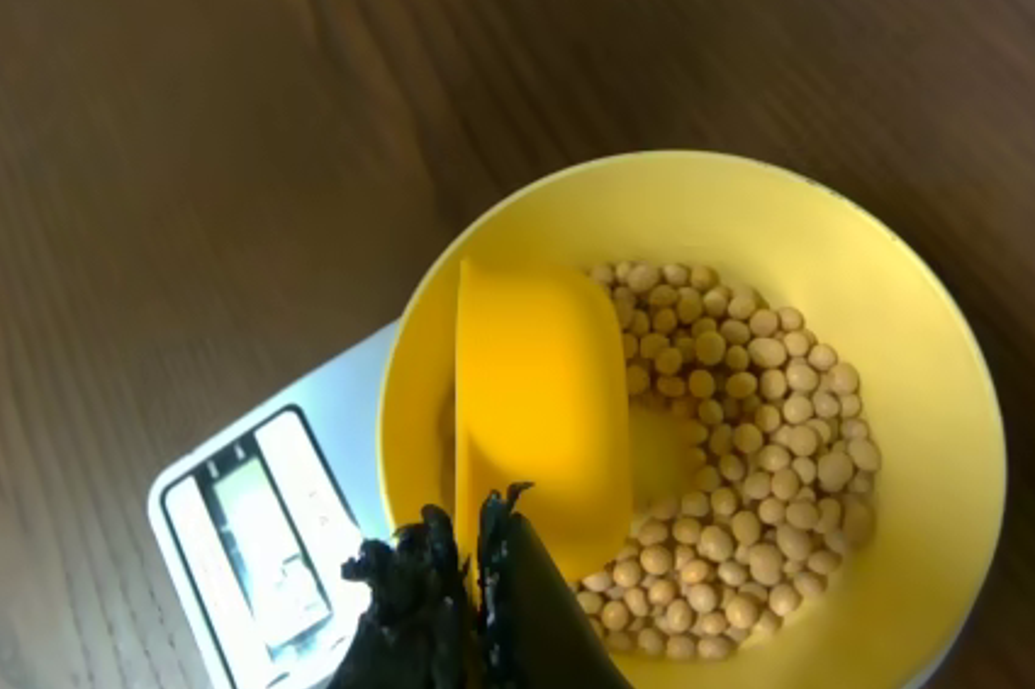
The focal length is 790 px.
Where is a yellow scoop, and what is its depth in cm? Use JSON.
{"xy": [541, 361], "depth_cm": 13.3}
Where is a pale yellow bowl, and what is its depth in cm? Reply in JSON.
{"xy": [714, 210], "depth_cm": 18.1}
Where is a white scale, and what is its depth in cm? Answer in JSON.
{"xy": [266, 502], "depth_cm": 23.5}
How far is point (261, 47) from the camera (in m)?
0.314
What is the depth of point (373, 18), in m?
0.307
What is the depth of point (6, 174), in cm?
32.1
